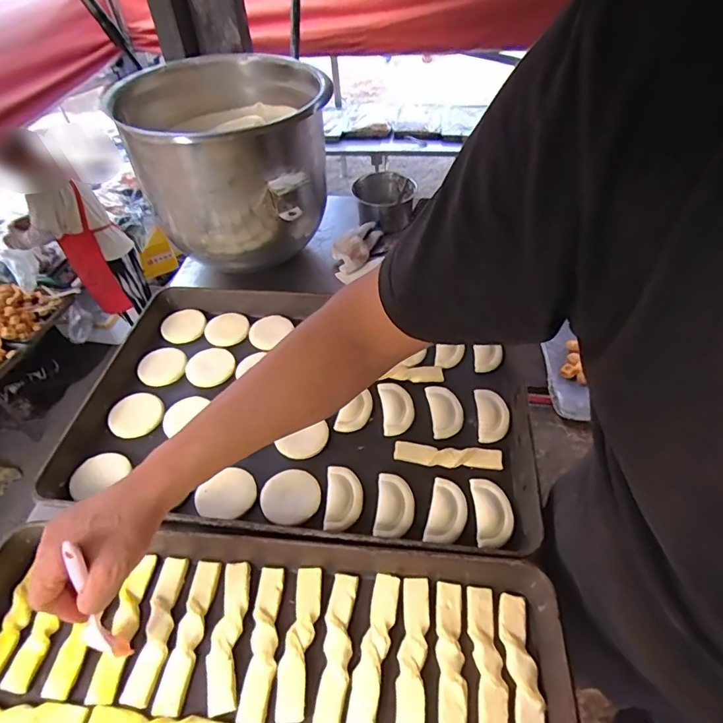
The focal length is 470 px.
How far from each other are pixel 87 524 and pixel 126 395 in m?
0.335

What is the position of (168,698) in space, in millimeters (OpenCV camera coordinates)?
(-181, 316, 442)

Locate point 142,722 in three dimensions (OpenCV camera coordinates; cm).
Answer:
(-20.0, 32.9, 43.1)

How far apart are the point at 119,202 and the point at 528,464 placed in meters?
2.604

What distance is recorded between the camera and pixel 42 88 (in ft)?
3.546

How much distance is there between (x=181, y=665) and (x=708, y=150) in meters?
0.560

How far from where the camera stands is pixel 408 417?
2.124ft

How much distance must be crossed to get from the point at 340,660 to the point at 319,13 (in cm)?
141.9

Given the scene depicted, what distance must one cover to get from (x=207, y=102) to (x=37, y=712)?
0.889 m

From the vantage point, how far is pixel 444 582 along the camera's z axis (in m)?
0.501

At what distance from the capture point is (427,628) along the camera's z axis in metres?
0.476

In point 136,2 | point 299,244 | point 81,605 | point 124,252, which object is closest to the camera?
point 81,605

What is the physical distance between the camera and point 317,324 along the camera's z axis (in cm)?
40.5

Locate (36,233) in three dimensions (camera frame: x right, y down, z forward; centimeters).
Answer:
(-125.1, -49.4, 181.6)

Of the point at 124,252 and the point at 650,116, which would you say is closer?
the point at 650,116

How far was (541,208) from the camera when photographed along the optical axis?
0.786ft

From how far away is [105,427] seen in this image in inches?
25.47

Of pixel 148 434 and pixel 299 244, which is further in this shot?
pixel 299 244

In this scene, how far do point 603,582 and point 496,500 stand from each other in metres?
0.149

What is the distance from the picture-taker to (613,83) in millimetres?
194

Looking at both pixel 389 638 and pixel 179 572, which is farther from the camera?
pixel 179 572

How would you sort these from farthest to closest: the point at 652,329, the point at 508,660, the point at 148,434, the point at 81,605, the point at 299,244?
1. the point at 299,244
2. the point at 148,434
3. the point at 508,660
4. the point at 81,605
5. the point at 652,329
